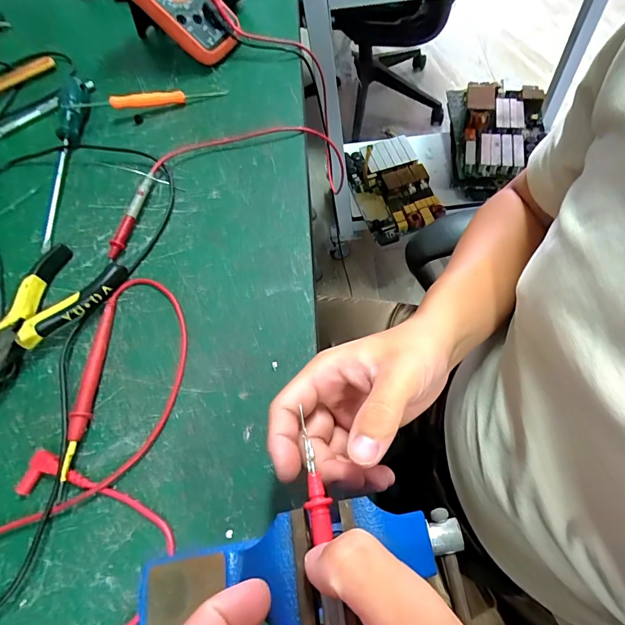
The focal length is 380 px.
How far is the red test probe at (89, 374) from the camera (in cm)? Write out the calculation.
Opposite edges: (118, 290), (59, 480)
Real size ≈ 16.0 cm
Apparent size = √((118 - 59)² + (480 - 290)²) = 199 px
Distance from the camera = focal length · real size / apparent size = 380 · 16.0 / 199 = 30.6 cm
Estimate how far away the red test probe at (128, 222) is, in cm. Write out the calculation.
Opposite edges: (150, 173), (111, 260)
Real size ≈ 9.3 cm
Apparent size = √((150 - 111)² + (260 - 173)²) = 95 px
Distance from the camera = focal length · real size / apparent size = 380 · 9.3 / 95 = 37.2 cm
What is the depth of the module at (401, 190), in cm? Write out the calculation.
Opposite edges: (370, 141), (413, 232)
Real size ≈ 29.1 cm
Apparent size = √((413 - 370)² + (232 - 141)²) = 101 px
Distance from the camera = focal length · real size / apparent size = 380 · 29.1 / 101 = 109.5 cm
